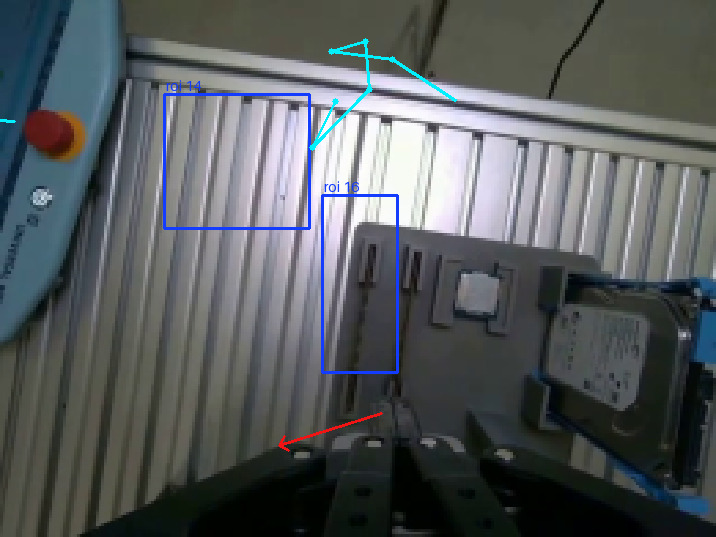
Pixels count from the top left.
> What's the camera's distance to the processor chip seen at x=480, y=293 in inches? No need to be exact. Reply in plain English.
The depth of the processor chip seen at x=480, y=293 is 14 in.
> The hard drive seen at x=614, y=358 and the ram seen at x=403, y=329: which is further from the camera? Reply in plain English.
Between the hard drive seen at x=614, y=358 and the ram seen at x=403, y=329, the greater distance from the camera belongs to the ram.
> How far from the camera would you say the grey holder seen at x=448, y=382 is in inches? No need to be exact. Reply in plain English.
In this image, the depth of the grey holder seen at x=448, y=382 is roughly 15 in.
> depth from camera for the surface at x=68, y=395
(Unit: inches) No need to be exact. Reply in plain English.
Seen from the camera, the surface at x=68, y=395 lies at a depth of 15 in.
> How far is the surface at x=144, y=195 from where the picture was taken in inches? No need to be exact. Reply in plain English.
The depth at the surface at x=144, y=195 is 15 in.
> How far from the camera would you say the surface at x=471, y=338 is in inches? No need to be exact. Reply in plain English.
The depth of the surface at x=471, y=338 is 15 in.
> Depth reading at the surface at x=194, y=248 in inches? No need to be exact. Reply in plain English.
The distance from the camera to the surface at x=194, y=248 comes out to 15 in.
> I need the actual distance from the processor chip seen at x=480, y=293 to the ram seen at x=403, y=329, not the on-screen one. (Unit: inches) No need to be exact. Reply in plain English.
A straight line from the processor chip seen at x=480, y=293 to the ram seen at x=403, y=329 would be 3 in long.
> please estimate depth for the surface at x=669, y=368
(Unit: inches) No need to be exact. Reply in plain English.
The surface at x=669, y=368 appears at a camera distance of 9 in.
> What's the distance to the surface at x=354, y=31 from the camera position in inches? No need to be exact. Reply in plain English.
The estimated depth of the surface at x=354, y=31 from the camera is 44 in.
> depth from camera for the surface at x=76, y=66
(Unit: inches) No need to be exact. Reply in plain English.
The camera sees the surface at x=76, y=66 at a depth of 13 in.
